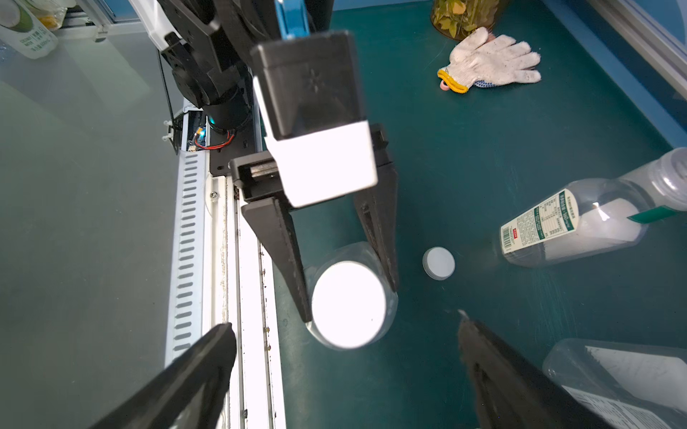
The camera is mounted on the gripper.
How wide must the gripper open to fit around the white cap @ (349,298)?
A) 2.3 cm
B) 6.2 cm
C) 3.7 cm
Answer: C
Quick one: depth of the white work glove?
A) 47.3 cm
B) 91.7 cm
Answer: A
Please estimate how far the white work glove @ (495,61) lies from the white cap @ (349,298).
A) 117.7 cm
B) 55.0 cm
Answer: B
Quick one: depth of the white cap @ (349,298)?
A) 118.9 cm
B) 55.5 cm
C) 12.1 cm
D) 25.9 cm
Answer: C
